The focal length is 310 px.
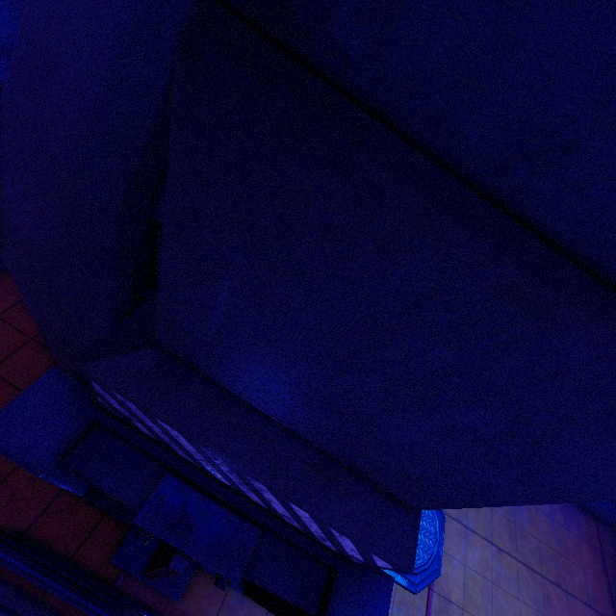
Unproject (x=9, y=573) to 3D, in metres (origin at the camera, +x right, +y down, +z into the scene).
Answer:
(-3.76, 3.33, 3.87)

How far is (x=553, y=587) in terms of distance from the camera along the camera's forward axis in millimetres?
6844

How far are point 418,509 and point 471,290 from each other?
1.91 meters

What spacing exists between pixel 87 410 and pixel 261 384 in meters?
2.12

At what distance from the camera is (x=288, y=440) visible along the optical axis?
7.13ft

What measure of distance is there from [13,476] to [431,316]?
6105 millimetres

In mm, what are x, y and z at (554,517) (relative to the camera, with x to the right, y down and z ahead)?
(6334, 5371, 7902)

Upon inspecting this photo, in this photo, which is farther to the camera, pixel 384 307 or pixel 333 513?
pixel 333 513

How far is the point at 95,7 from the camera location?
2.04m

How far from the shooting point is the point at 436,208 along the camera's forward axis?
2.58ft

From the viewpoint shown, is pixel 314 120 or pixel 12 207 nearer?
pixel 314 120

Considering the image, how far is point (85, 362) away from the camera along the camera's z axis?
219 cm

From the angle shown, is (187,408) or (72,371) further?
(72,371)

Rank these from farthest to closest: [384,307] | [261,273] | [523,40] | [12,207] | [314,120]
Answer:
1. [12,207]
2. [261,273]
3. [384,307]
4. [314,120]
5. [523,40]

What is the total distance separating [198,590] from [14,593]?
2.22m

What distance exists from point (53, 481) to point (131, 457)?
733 millimetres

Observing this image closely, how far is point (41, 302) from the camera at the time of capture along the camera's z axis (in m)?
3.42

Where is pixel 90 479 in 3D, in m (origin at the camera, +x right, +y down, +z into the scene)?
(-1.93, 1.53, 2.73)

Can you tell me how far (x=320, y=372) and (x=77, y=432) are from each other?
2587 millimetres

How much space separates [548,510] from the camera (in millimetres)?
7930

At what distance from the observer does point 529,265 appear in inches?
31.3

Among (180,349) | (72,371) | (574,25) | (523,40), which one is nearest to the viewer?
(574,25)

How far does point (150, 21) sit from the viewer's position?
2.09 m
